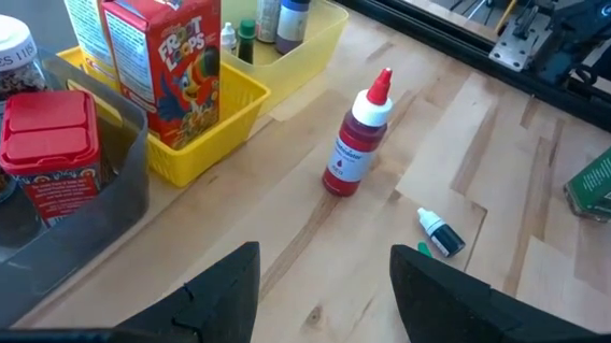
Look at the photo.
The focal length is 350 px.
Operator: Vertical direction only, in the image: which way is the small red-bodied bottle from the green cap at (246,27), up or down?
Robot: Down.
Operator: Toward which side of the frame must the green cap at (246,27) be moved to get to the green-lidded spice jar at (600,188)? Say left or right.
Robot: Right.
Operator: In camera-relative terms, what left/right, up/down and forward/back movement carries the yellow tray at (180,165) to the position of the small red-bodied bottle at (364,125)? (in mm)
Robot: 135 millimetres right, 29 millimetres up, 2 millimetres forward.
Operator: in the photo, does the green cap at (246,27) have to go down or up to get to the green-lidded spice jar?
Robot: Down.
